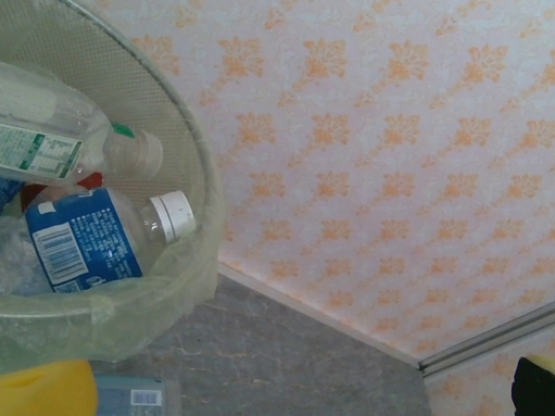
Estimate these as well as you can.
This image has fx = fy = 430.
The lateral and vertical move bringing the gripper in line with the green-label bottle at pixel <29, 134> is 161mm to the left and 9mm up.
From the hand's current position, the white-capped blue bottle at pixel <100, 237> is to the left.
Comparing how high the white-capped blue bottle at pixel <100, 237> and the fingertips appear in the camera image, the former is higher.
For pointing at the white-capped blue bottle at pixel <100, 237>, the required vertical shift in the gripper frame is down.
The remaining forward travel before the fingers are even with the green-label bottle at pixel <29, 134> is 177mm.
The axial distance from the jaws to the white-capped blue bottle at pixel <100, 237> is 138mm.
